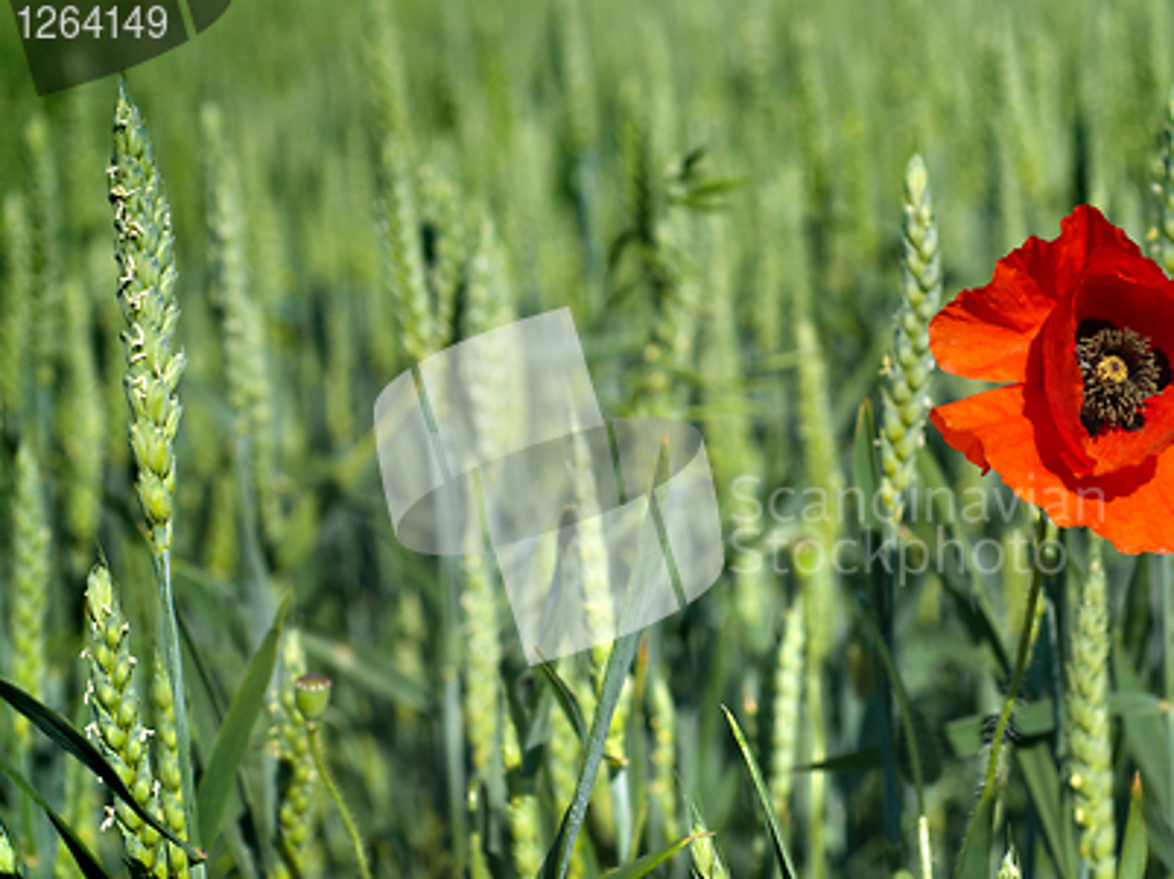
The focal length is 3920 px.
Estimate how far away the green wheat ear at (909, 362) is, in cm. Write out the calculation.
Edge pixels: (927, 170), (895, 526)
Actual size ≈ 8.5 cm
Size in the image = √((927 − 895)² + (526 − 170)²) = 357 px
Distance from the camera = focal length × actual size ÷ size in the image = 3920 × 8.5 ÷ 357 = 93.3 cm
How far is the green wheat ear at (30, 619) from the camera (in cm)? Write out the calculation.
Edge pixels: (24, 439), (24, 761)
Actual size ≈ 8.3 cm
Size in the image = 761 − 439 = 322 px
Distance from the camera = focal length × actual size ÷ size in the image = 3920 × 8.3 ÷ 322 = 101.0 cm
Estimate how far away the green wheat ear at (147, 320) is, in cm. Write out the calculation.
Edge pixels: (123, 87), (165, 554)
Actual size ≈ 10.4 cm
Size in the image = √((165 − 123)² + (554 − 87)²) = 469 px
Distance from the camera = focal length × actual size ÷ size in the image = 3920 × 10.4 ÷ 469 = 86.9 cm
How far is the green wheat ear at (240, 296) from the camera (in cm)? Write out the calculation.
Edge pixels: (207, 104), (275, 542)
Actual size ≈ 12.5 cm
Size in the image = √((275 − 207)² + (542 − 104)²) = 443 px
Distance from the camera = focal length × actual size ÷ size in the image = 3920 × 12.5 ÷ 443 = 110.6 cm
